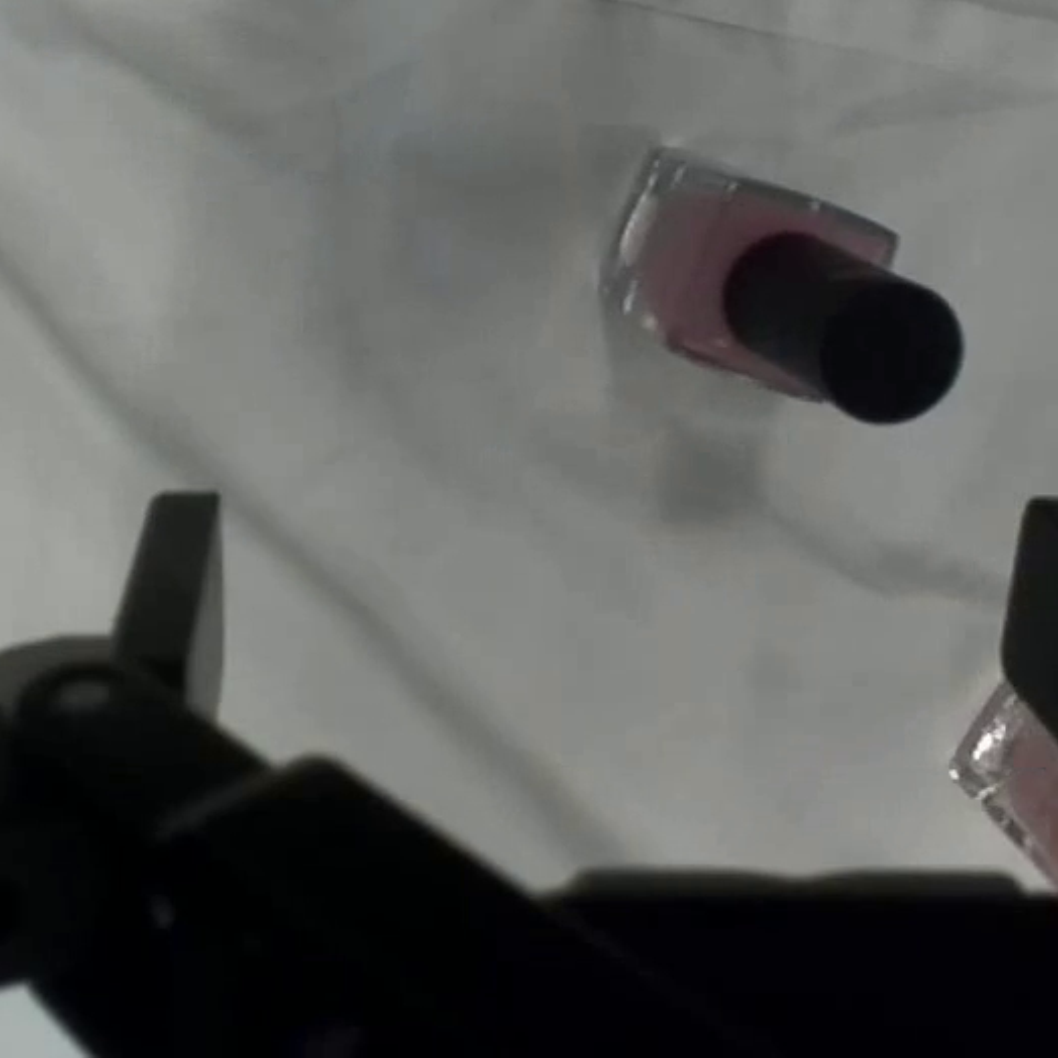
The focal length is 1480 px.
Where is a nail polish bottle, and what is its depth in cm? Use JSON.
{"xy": [752, 277], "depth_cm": 20.3}
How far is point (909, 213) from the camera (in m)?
0.25
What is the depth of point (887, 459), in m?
0.26
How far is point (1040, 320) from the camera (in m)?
0.26
